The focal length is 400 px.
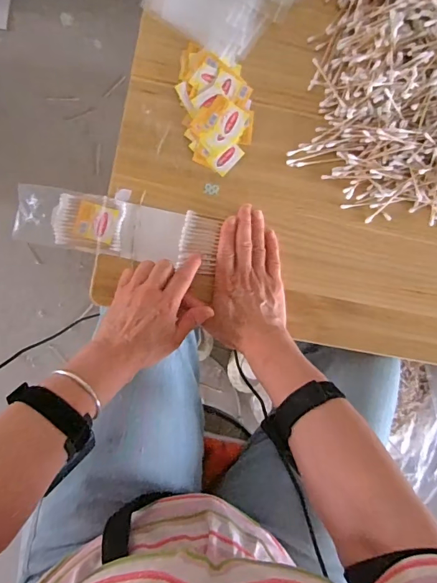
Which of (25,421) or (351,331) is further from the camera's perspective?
(351,331)

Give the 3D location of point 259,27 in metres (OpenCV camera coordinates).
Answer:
(0.051, -0.333, 0.510)

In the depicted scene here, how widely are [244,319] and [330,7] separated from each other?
0.416 meters

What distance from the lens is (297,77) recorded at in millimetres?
533

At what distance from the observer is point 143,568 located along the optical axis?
0.244 meters

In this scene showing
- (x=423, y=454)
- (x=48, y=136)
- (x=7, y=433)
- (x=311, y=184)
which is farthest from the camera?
(x=48, y=136)

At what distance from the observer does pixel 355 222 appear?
53.8 centimetres

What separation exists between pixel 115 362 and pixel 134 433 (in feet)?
0.349

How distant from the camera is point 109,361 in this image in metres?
0.408

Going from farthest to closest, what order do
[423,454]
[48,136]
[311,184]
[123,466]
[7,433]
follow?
1. [48,136]
2. [423,454]
3. [311,184]
4. [123,466]
5. [7,433]

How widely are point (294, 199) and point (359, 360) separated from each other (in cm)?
23.6

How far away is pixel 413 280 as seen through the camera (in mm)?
563

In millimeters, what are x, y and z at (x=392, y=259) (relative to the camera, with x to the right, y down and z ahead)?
(238, -44, 553)

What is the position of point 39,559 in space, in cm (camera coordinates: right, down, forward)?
(-19.2, 28.7, 43.3)

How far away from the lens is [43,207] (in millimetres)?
479

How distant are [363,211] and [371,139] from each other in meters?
0.089

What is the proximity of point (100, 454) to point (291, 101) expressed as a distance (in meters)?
0.488

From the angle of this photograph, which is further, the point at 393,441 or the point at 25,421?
the point at 393,441

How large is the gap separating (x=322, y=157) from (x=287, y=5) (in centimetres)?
19.4

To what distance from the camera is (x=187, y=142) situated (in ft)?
1.644

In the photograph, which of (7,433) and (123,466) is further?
(123,466)

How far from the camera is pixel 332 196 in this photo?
0.529m

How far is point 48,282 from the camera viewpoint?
1124 millimetres
